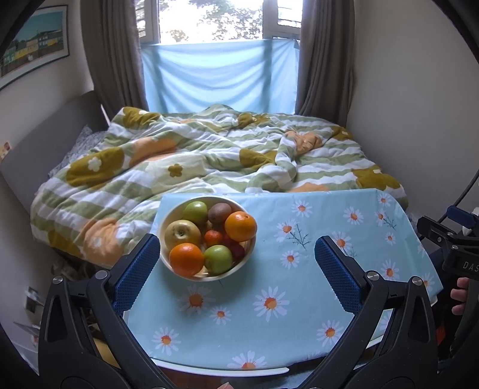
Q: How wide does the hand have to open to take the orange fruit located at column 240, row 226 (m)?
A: Around 0.058 m.
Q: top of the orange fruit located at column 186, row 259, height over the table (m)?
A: Around 0.078 m.
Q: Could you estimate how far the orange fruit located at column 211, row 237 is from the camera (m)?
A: Around 0.339 m.
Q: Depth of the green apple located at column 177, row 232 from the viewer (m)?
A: Around 0.314 m.
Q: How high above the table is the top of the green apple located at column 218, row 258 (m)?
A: Around 0.056 m.
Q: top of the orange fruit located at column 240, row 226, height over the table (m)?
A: Around 0.076 m.
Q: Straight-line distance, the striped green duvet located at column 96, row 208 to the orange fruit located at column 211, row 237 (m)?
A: Around 0.628 m.
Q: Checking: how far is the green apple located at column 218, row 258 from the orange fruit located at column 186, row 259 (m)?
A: Around 0.055 m.
